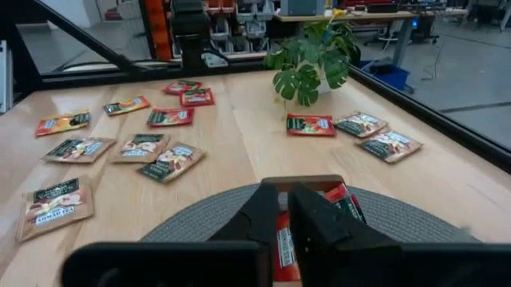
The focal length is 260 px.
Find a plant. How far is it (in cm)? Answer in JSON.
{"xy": [313, 54], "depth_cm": 46.3}
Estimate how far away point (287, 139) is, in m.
0.388
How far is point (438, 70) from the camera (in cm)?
318.6
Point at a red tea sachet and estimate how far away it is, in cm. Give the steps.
Position in the image: (304, 124)
Opposite edges: (286, 124), (332, 126)
Size in pixels = √((332 − 286)² + (126 − 124)²) = 46 px
Actual size ≈ 7.2 cm
Depth = focal length × actual size ÷ size in pixels = 260 × 7.2 ÷ 46 = 40.7 cm
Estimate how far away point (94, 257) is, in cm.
3.5
